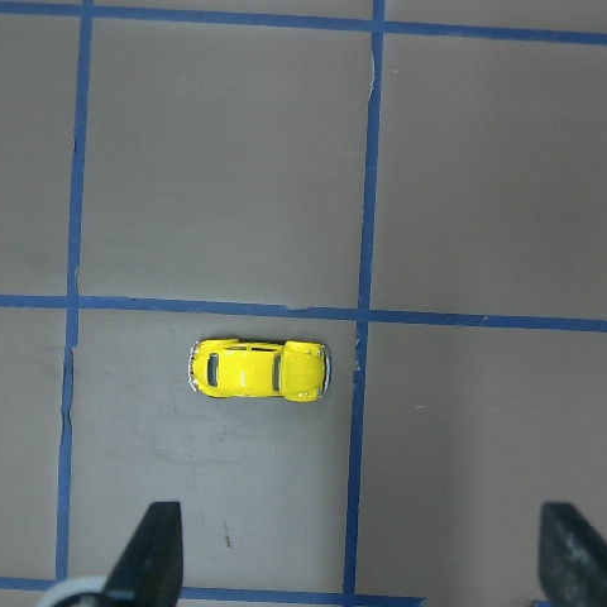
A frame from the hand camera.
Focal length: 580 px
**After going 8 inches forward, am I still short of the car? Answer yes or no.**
yes

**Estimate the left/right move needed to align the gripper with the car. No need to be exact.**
3 inches left

